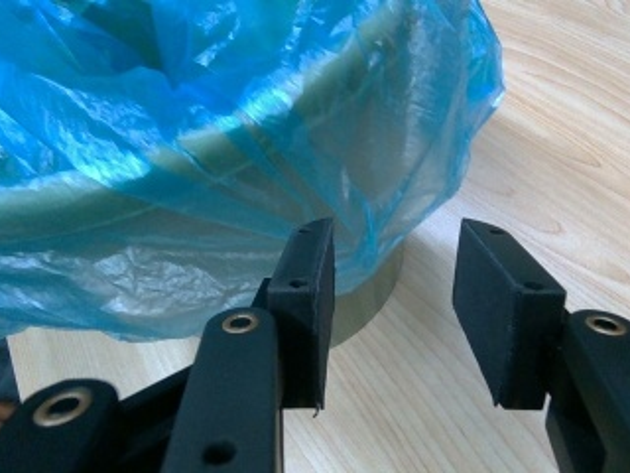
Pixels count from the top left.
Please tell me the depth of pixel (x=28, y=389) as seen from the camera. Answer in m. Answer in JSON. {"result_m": 0.305}
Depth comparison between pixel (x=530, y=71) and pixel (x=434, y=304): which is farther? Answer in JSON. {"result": "pixel (x=530, y=71)"}
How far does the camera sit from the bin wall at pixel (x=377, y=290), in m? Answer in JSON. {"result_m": 0.264}
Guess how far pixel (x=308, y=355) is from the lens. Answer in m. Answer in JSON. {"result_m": 0.075}
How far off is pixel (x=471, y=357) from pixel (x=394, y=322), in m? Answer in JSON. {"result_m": 0.050}
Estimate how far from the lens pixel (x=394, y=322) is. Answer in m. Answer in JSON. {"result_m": 0.266}
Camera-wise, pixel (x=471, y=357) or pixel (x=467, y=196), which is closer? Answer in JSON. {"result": "pixel (x=471, y=357)"}
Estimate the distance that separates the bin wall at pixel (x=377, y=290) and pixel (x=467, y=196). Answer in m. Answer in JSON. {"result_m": 0.102}
